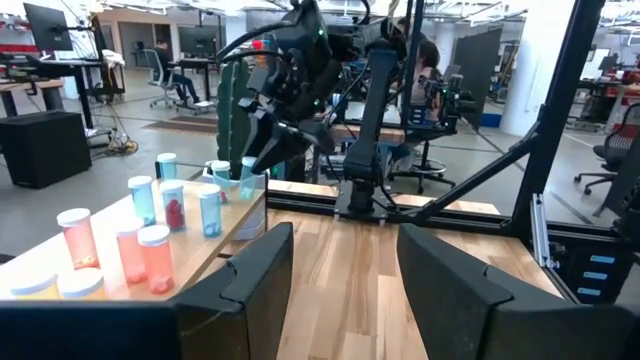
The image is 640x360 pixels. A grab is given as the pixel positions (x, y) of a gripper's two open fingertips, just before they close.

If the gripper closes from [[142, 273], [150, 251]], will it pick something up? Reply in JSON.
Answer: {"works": false, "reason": "blocked"}

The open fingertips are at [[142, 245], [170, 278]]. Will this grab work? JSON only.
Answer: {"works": false, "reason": "blocked"}

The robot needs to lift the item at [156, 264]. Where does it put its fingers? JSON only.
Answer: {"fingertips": [[127, 274], [186, 249]]}

